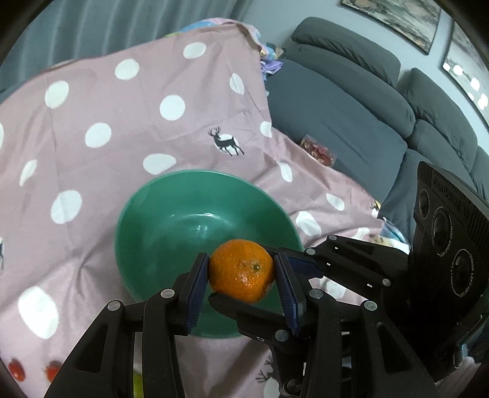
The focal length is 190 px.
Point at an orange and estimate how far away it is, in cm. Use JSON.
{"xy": [240, 265], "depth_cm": 10.1}
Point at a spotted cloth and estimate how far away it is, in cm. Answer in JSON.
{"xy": [119, 119], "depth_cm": 33.8}
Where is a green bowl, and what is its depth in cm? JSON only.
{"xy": [182, 214], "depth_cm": 26.0}
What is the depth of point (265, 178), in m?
0.404
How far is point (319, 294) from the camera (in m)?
0.074
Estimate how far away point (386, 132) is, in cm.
52.5
